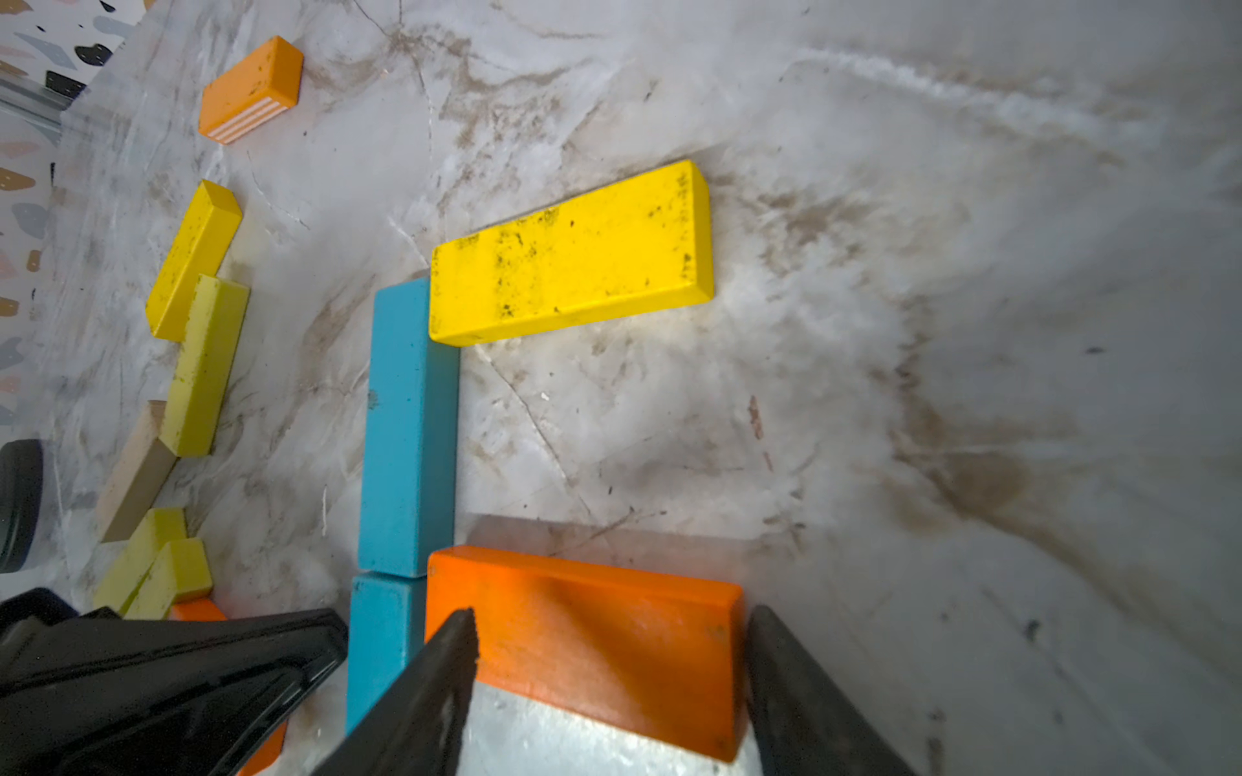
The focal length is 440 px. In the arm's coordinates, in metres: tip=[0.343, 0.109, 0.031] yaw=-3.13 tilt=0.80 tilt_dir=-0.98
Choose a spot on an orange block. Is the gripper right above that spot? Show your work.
Orange block: pixel (590, 638)
Where the gripper would land: (619, 630)
Error right in the image ≈ -0.008 m
Error up in the image ≈ -0.003 m
Image right, in the arm's axes = (cos(yaw), sin(yaw)) = (cos(-3.13), sin(-3.13)) = (-1.000, -0.012)
Image up, in the arm's axes = (-sin(yaw), cos(yaw)) = (0.012, -1.000)
Move = error right · image right + error up · image up = -0.008 · (-1.000, -0.012) + (-0.003) · (0.012, -1.000) = (0.008, 0.003) m
Goal = tip + move = (0.343, 0.109) + (0.008, 0.003) = (0.351, 0.112) m
Length of the move = √(0.008² + 0.003²) = 0.009 m
Lined up (within 0.02 m)? 0.009 < 0.02, so yes
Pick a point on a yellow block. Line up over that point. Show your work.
Yellow block: pixel (570, 253)
Where the gripper would land: (619, 630)
Error right in the image ≈ -0.013 m
Error up in the image ≈ 0.084 m
Image right, in the arm's axes = (cos(yaw), sin(yaw)) = (cos(-3.13), sin(-3.13)) = (-1.000, -0.012)
Image up, in the arm's axes = (-sin(yaw), cos(yaw)) = (0.012, -1.000)
Move = error right · image right + error up · image up = -0.013 · (-1.000, -0.012) + 0.084 · (0.012, -1.000) = (0.014, -0.084) m
Goal = tip + move = (0.343, 0.109) + (0.014, -0.084) = (0.357, 0.025) m
Length of the move = √(0.014² + (-0.084)²) = 0.085 m
Lined up already (within 0.02 m)? 0.085 ≥ 0.02, so no
